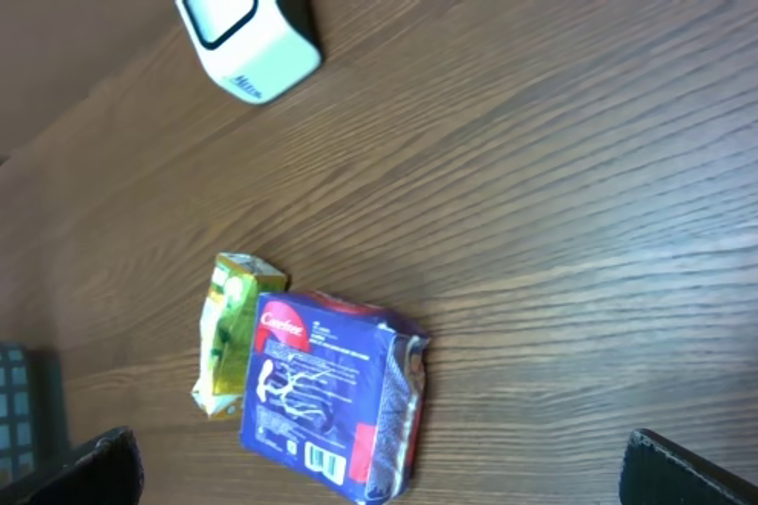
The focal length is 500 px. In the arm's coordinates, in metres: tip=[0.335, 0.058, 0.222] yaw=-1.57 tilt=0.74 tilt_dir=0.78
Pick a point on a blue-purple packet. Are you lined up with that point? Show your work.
Blue-purple packet: at (333, 403)
Spot straight below the gripper: (594, 358)
Offset right in the image: about -0.146 m
Offset up in the image: about -0.032 m
Image right, in the arm's axes = (cos(yaw), sin(yaw)) = (cos(-1.57), sin(-1.57)) = (0.001, -1.000)
Image up, in the arm's axes = (-sin(yaw), cos(yaw)) = (1.000, 0.001)
Move = offset right * image right + offset up * image up = -0.146 * (0.001, -1.000) + (-0.032) * (1.000, 0.001) = (-0.032, 0.146) m
Target = tip + move = (0.335, 0.058) + (-0.032, 0.146) = (0.303, 0.204) m
Distance to move = sqrt((-0.032)^2 + 0.146^2) = 0.149 m
Lined up (within 0.02 m)? 0.149 >= 0.02, so no
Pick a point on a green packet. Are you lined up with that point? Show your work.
Green packet: at (245, 276)
Spot straight below the gripper: (594, 358)
Offset right in the image: about -0.255 m
Offset up in the image: about 0.054 m
Image right, in the arm's axes = (cos(yaw), sin(yaw)) = (cos(-1.57), sin(-1.57)) = (0.001, -1.000)
Image up, in the arm's axes = (-sin(yaw), cos(yaw)) = (1.000, 0.001)
Move = offset right * image right + offset up * image up = -0.255 * (0.001, -1.000) + 0.054 * (1.000, 0.001) = (0.054, 0.255) m
Target = tip + move = (0.335, 0.058) + (0.054, 0.255) = (0.389, 0.313) m
Distance to move = sqrt(0.054^2 + 0.255^2) = 0.261 m
Lined up (within 0.02 m)? 0.261 >= 0.02, so no
